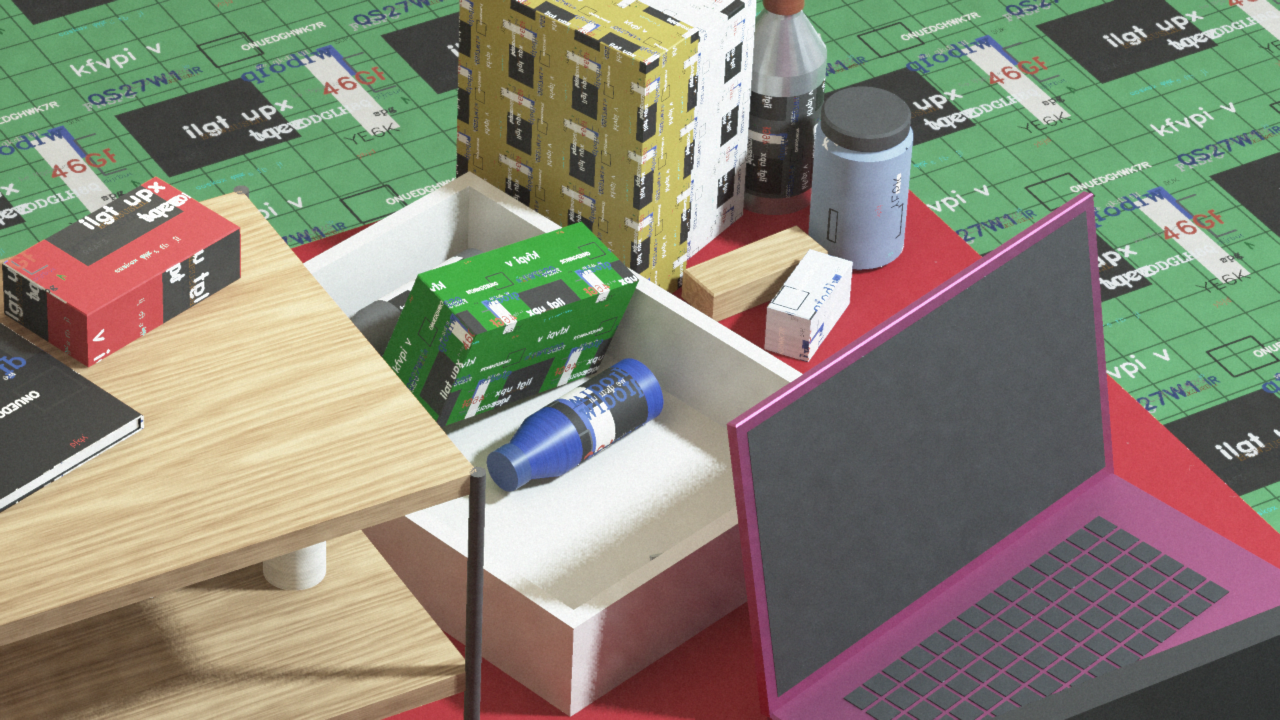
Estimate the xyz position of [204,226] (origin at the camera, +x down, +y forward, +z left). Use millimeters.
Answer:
(-81, 3095, 263)

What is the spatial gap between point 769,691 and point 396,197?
6.985 ft

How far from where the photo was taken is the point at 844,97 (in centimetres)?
364.9

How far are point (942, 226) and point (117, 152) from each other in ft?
6.004

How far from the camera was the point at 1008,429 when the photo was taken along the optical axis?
3393 mm

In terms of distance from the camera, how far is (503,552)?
134.61 inches

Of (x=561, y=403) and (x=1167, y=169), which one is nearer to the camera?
(x=561, y=403)

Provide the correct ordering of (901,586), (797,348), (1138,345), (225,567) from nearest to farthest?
(225,567) → (901,586) → (797,348) → (1138,345)

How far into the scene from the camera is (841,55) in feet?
18.330

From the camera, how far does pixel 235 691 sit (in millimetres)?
3051

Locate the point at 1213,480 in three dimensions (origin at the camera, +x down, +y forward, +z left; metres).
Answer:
(0.083, 3.514, -0.393)

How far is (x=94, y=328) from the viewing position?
3032 mm

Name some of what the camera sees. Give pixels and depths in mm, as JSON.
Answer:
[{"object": "laptop", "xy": [966, 508], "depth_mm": 3382}]

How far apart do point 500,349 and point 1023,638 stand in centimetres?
40.6

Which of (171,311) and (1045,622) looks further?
(1045,622)

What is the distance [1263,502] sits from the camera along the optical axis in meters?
5.001

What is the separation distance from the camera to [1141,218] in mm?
5368

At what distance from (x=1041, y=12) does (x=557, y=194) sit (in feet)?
6.980
